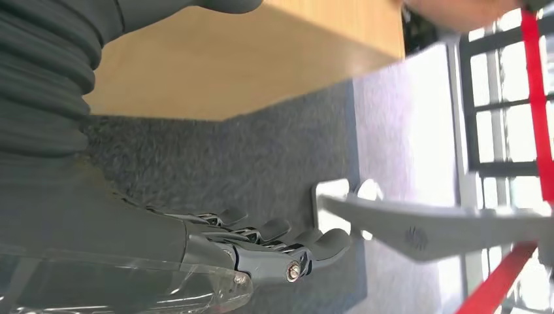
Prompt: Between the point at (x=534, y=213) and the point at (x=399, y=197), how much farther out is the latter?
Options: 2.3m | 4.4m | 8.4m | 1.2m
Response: 1.2m

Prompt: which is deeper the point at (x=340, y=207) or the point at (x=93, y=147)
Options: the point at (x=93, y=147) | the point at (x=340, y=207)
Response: the point at (x=340, y=207)

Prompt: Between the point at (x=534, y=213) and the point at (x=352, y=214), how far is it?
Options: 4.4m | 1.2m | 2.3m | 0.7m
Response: 0.7m

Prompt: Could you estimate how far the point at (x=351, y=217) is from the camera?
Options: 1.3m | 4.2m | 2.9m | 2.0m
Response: 1.3m

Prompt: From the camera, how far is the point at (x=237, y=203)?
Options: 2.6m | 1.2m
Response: 1.2m

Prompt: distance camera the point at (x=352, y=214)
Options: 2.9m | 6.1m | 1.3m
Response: 1.3m

